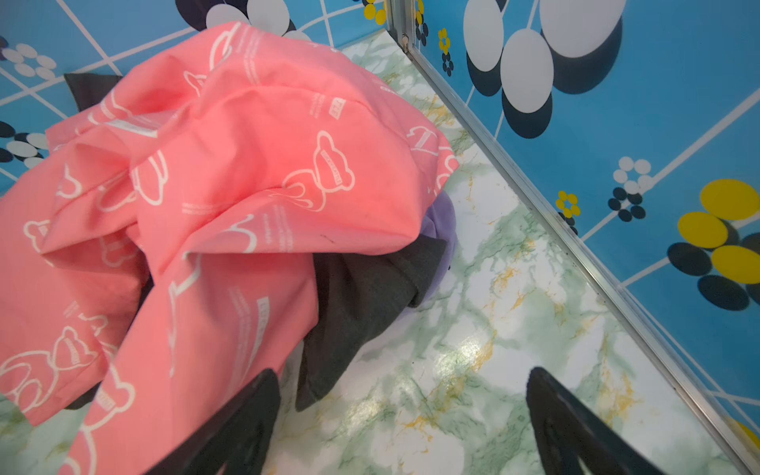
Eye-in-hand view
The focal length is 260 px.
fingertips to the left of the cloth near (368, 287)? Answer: Nope.
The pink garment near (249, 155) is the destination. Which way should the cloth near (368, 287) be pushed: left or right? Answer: Left.
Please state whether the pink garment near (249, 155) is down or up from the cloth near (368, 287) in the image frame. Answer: Up.
